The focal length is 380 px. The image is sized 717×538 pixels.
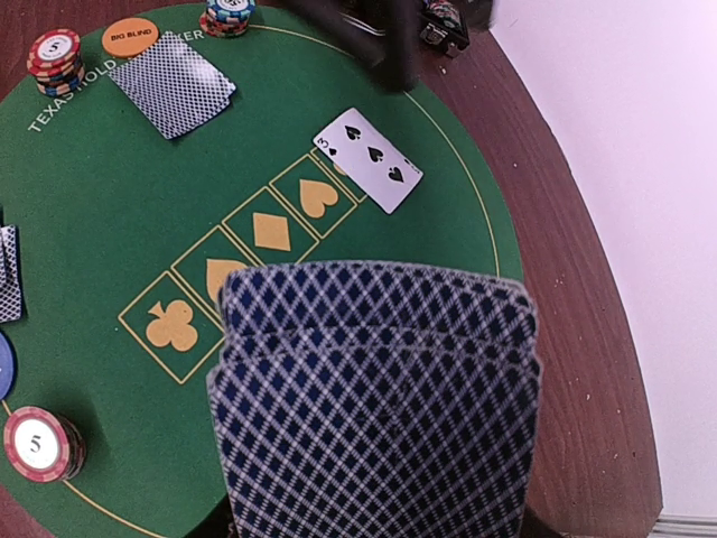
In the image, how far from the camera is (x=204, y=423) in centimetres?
19.7

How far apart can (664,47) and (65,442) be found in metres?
0.645

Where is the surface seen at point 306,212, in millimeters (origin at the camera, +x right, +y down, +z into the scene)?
(-41, -38, 266)

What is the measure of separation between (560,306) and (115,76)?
468mm

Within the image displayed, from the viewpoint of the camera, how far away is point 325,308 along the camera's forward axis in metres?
0.059

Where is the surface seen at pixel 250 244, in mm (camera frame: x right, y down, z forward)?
(-74, -14, 241)

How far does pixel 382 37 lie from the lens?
4.59 inches

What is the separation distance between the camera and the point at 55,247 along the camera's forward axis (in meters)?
0.180

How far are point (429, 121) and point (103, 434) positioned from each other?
37.1 cm

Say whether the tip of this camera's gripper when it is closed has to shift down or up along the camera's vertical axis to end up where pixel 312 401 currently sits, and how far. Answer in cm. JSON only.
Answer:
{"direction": "up", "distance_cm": 3.4}

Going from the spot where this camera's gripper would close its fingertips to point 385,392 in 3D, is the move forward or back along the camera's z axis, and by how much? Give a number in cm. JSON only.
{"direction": "back", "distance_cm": 3.6}

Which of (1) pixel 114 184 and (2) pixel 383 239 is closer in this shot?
(1) pixel 114 184

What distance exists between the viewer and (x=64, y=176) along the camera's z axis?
0.628 feet

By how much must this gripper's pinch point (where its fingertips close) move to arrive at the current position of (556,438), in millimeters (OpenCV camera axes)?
(193, 120, 232)

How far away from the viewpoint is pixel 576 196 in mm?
459

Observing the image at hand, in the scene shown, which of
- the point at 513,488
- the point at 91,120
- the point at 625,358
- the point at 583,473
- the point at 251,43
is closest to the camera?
the point at 513,488

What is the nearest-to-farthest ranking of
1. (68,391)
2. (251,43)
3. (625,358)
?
(68,391) → (251,43) → (625,358)

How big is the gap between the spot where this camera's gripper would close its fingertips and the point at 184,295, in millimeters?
168

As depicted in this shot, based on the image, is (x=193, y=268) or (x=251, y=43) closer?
(x=193, y=268)

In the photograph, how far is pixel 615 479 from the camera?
357mm

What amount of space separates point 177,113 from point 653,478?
751 mm

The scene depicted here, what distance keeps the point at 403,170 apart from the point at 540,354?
22.0cm

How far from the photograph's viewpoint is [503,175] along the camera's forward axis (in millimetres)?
389

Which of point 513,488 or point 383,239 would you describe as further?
point 383,239

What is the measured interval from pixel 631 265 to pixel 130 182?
56.9cm

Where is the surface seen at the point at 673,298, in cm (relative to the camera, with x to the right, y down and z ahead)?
(41.2, 4.4, 38.8)

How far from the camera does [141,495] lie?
166 mm
